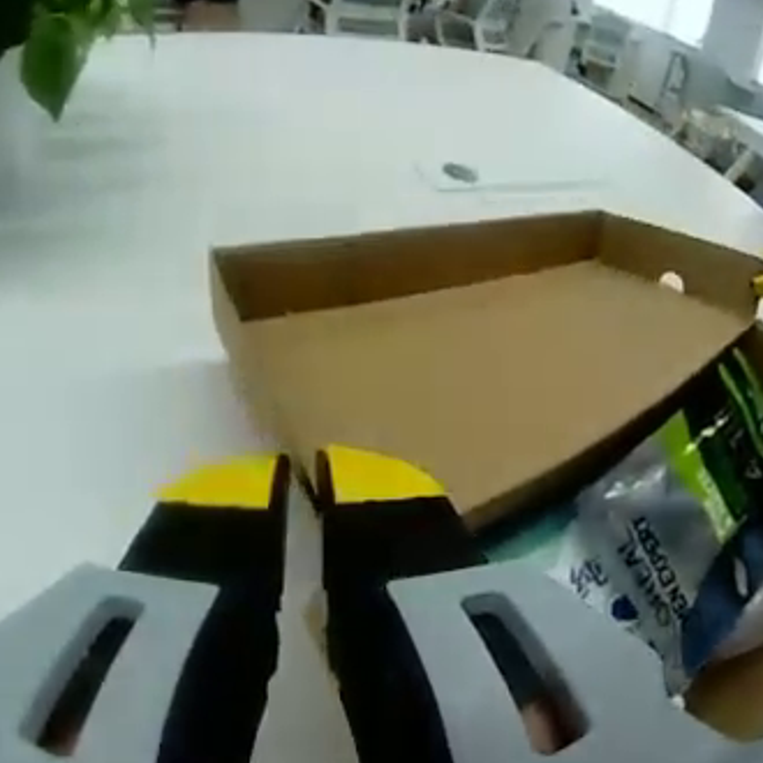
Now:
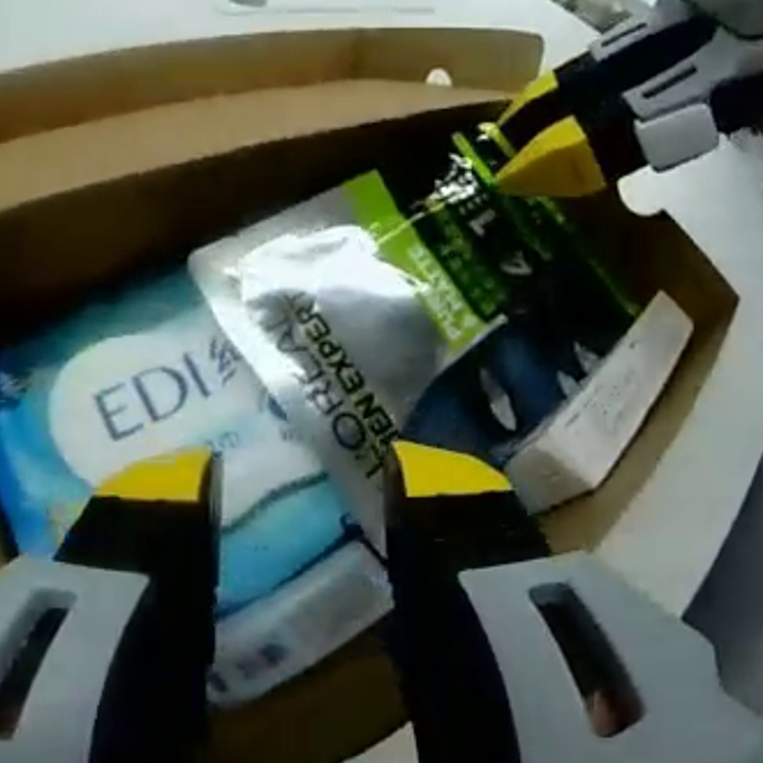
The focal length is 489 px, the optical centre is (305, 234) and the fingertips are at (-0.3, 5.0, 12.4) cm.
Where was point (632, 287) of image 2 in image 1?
out of view
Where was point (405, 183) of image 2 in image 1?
[697, 420]
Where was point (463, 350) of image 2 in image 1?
[724, 543]
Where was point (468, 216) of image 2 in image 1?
[729, 435]
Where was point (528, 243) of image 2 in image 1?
[759, 453]
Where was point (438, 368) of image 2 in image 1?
[712, 560]
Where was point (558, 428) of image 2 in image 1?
out of view
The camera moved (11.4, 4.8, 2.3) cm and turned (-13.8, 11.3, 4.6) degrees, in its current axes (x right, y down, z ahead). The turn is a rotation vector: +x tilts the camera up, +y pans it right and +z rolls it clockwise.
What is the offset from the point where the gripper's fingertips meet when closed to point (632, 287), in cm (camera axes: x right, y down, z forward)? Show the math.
Same point in image 1: out of view, so can't triangulate
Depth ≈ 20.2 cm
Right of the camera ≈ 16.2 cm
Down from the camera ≈ 2.6 cm
From the fingertips = (right, down, depth) - fingertips = (16.2, 2.6, 20.2) - (-0.3, 5.0, 12.4) = (16.5, -2.4, 7.8) cm
Between the fingers? no
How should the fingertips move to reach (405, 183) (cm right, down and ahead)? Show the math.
Same point in image 1: (697, 420)
Lens distortion: too large to triangulate
Depth ≈ 19.2 cm
Right of the camera = (x - centre x) * depth / focal length = (405 - 305) * 19.2 / 489 = 3.9 cm
Down from the camera = (y - centre y) * depth / focal length = (183 - 234) * 19.2 / 489 = -2.0 cm
From the fingertips = (right, down, depth) - fingertips = (3.9, -2.0, 19.2) - (-0.3, 5.0, 12.4) = (4.2, -7.0, 6.8) cm
Between the fingers? no
